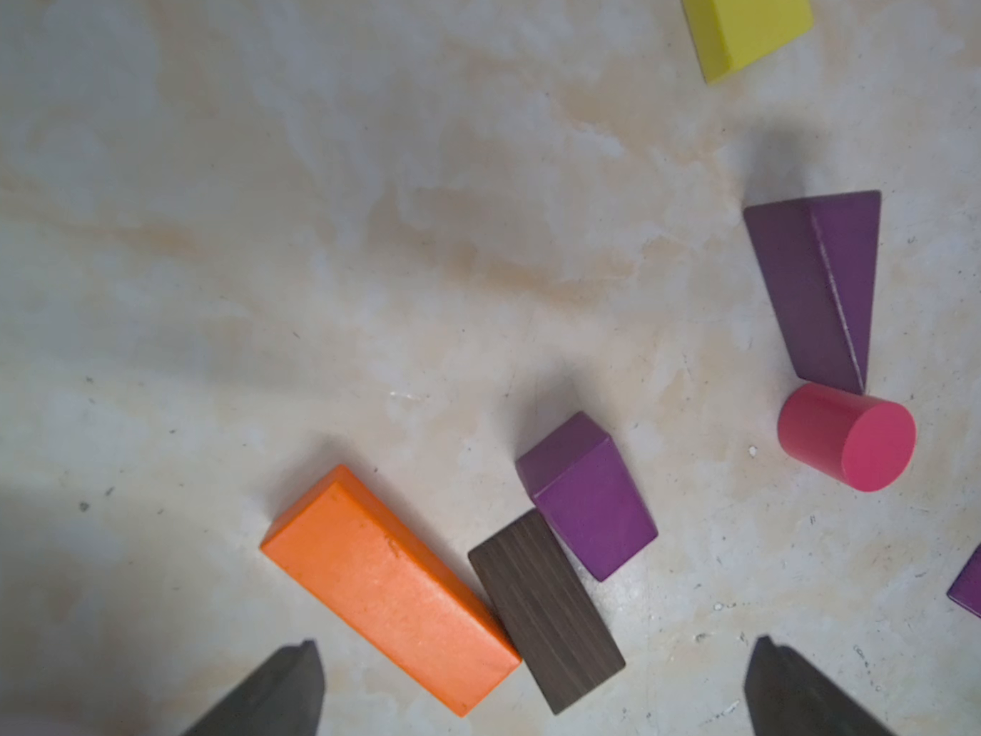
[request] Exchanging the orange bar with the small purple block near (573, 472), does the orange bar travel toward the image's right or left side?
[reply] right
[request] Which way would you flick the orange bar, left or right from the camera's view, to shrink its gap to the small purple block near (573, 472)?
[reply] right
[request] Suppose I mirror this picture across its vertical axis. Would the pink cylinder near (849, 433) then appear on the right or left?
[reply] left
